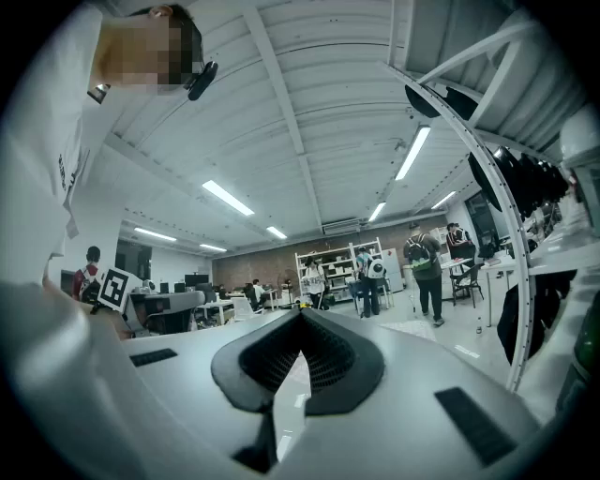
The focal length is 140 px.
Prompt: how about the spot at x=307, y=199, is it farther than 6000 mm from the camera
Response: no

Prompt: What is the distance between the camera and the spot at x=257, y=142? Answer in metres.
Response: roughly 1.683 m

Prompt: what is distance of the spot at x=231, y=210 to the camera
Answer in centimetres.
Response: roughly 320.9 cm

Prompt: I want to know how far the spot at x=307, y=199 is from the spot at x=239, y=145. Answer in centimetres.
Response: roughly 195.9 cm

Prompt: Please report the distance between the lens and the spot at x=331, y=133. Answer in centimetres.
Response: roughly 170.9 cm

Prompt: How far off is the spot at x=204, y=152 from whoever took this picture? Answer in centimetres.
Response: roughly 159.0 cm

